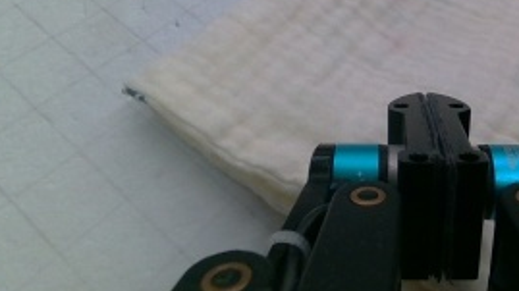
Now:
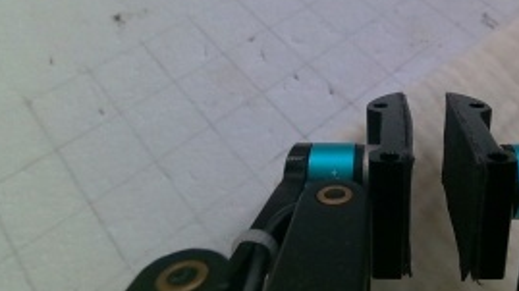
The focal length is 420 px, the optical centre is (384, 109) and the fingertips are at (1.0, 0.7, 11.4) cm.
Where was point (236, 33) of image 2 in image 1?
out of view
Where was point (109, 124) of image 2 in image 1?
out of view
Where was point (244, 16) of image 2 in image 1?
out of view
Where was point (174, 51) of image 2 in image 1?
[51, 10]
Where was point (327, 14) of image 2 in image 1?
out of view
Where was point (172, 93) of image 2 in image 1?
[50, 48]
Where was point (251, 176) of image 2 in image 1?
[134, 112]
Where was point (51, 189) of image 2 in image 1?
out of view
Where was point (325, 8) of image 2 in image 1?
out of view
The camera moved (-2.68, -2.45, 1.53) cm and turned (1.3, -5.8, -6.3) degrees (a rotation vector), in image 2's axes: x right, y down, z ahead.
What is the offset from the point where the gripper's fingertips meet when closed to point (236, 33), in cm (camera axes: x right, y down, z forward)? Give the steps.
Match in image 1: out of view, so can't triangulate
Depth ≈ 15.9 cm
Right of the camera = (x − centre x) × depth / focal length = (236 − 384) × 15.9 / 420 = -5.6 cm
Down from the camera = (y − centre y) × depth / focal length = (33 − 109) × 15.9 / 420 = -2.9 cm
From the fingertips = (right, down, depth) − fingertips = (-5.6, -2.9, 15.9) − (1.0, 0.7, 11.4) = (-6.6, -3.6, 4.5) cm
Would closing now pinch that exact spot? no
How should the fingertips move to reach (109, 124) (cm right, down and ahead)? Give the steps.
Match in image 1: out of view, so can't triangulate
Depth ≈ 13.4 cm
Right of the camera = (x − centre x) × depth / focal length = (109 − 384) × 13.4 / 420 = -8.8 cm
Down from the camera = (y − centre y) × depth / focal length = (124 − 109) × 13.4 / 420 = 0.5 cm
From the fingertips = (right, down, depth) − fingertips = (-8.8, 0.5, 13.4) − (1.0, 0.7, 11.4) = (-9.8, -0.2, 2.0) cm
Would closing now pinch that exact spot? no
